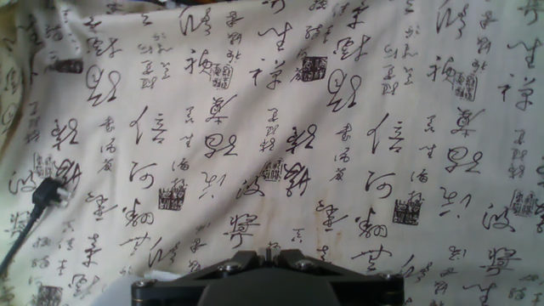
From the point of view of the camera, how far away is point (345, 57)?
1.478 feet

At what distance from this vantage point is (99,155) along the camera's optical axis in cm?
47.4

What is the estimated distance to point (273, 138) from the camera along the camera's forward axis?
46.0cm

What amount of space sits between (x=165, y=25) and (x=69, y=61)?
13.5cm

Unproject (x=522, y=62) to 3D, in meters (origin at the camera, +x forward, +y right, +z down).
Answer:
(0.448, 0.288, -0.101)

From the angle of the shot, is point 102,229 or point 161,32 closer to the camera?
point 161,32

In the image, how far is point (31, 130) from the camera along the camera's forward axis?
46.3cm

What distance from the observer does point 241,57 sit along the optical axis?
0.455 metres

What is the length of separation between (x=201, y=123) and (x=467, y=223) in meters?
0.339

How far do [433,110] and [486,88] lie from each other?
2.58 inches

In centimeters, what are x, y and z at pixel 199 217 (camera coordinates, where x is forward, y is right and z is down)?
(47.2, -9.3, 8.4)

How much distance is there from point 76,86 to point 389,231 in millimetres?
418

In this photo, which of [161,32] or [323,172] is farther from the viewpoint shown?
[323,172]

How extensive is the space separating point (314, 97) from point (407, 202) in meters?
0.169

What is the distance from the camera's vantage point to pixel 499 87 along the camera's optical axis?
45.1 centimetres

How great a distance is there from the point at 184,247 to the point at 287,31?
28.8 centimetres

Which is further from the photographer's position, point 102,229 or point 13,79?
point 102,229

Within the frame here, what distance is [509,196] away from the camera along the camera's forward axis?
45.7 centimetres

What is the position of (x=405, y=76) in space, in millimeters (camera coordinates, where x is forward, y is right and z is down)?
(453, 153, -85)

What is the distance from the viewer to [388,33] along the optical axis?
0.450 m

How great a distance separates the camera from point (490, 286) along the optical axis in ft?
1.502
